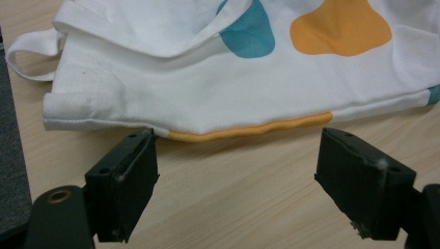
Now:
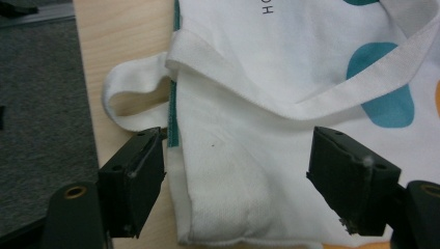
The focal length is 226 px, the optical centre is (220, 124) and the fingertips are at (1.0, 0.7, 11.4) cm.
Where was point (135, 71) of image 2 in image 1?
[38, 38]
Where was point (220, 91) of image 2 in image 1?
[105, 45]
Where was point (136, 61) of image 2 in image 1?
[39, 32]
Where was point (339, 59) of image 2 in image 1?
[209, 13]
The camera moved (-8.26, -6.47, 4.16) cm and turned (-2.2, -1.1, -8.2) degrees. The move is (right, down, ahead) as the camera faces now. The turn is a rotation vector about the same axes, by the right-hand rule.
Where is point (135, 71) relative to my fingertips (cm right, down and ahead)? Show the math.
In image 1: (38, 38)
Lens distortion: small
With the camera's turn undone = (38, 38) rotated by (2.2, 1.1, 8.2) degrees = (57, 4)
Parallax in x = 57 - 135 = -78 px
Pixels from centre = 57 - 220 = -163 px
Depth = (focal length · move right - pixels from centre · move ahead) / parallax = (226 · (-8.26) - (-163) · 4.16) / (-78) = (-1866.76 - (-678.08)) / (-78) = -1188.68 / (-78) = 15.2 cm
Right of the camera = (x - centre x) · depth / focal length = (135 - 220) · 15.2 / 226 = -5.7 cm
Down from the camera = (y - centre y) · depth / focal length = (71 - 124) · 15.2 / 226 = -3.6 cm
From the fingertips = (right, down, depth) - fingertips = (-5.7, -3.6, 15.2) - (1.0, 0.7, 11.4) = (-6.7, -4.3, 3.8) cm
Between the fingers? no
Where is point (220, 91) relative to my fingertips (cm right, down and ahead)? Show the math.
In image 1: (105, 45)
Lens distortion: small
With the camera's turn undone = (105, 45) rotated by (2.2, 1.1, 8.2) degrees = (122, 20)
Parallax in x = 122 - 220 = -98 px
Pixels from centre = 122 - 220 = -98 px
Depth = (focal length · move right - pixels from centre · move ahead) / parallax = (226 · (-8.26) - (-98) · 4.16) / (-98) = (-1866.76 - (-407.68)) / (-98) = -1459.08 / (-98) = 14.9 cm
Right of the camera = (x - centre x) · depth / focal length = (220 - 220) · 14.9 / 226 = 0.0 cm
Down from the camera = (y - centre y) · depth / focal length = (91 - 124) · 14.9 / 226 = -2.2 cm
From the fingertips = (right, down, depth) - fingertips = (0.0, -2.2, 14.9) - (1.0, 0.7, 11.4) = (-1.0, -2.9, 3.5) cm
Between the fingers? no
